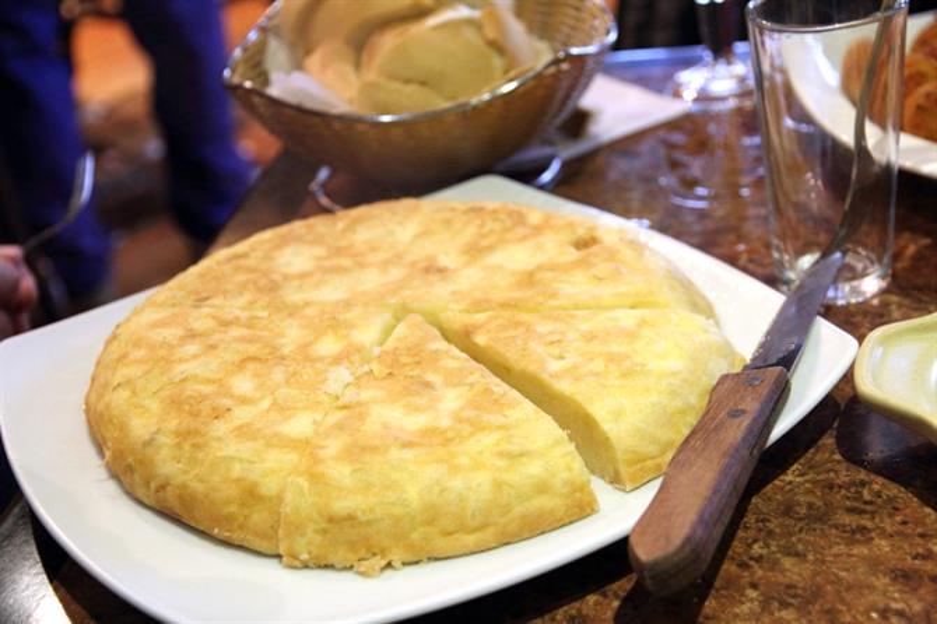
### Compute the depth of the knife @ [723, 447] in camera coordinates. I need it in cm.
Estimated at 61.7 centimeters.

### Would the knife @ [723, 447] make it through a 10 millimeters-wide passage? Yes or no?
No.

